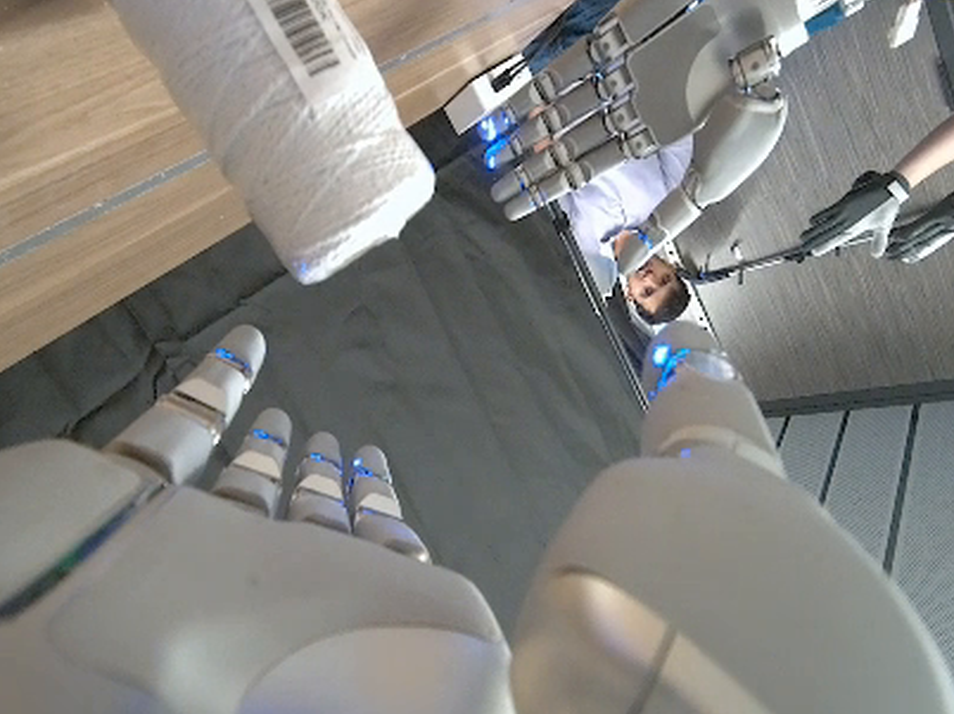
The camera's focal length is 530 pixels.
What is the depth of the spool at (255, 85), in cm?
13.0
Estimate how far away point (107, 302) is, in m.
0.50
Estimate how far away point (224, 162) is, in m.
0.14
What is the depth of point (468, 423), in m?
0.92
